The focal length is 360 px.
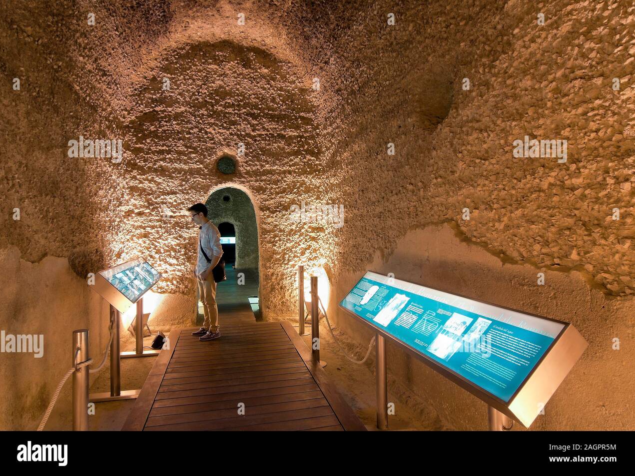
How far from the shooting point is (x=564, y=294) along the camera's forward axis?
2154mm

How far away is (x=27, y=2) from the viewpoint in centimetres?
303

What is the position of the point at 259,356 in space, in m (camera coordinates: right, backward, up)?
(-0.73, -4.59, -1.49)

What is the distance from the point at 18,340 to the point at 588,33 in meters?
4.29

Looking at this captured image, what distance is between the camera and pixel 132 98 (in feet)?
19.2

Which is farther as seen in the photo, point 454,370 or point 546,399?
point 454,370

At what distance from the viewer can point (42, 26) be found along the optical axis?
3.26 meters

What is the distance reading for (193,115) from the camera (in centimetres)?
615

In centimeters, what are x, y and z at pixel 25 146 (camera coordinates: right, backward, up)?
(-239, -297, 75)

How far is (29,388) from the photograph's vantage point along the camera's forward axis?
2.93m

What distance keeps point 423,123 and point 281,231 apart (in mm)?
3488

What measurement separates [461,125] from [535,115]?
749 millimetres

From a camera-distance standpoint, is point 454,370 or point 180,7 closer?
point 454,370

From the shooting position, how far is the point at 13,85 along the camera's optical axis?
2807 millimetres

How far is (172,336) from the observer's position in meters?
5.44

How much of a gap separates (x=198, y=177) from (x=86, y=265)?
2473mm

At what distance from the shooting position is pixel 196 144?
6.16m

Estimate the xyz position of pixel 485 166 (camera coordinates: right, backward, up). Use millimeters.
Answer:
(1273, -2759, 545)

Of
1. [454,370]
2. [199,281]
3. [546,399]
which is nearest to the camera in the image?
[546,399]

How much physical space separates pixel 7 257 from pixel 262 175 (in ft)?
13.7

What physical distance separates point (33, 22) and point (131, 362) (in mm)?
3845

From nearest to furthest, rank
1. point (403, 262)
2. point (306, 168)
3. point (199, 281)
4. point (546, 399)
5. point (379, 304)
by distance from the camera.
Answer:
point (546, 399), point (379, 304), point (403, 262), point (199, 281), point (306, 168)

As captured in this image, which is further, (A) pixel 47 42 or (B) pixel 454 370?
(A) pixel 47 42
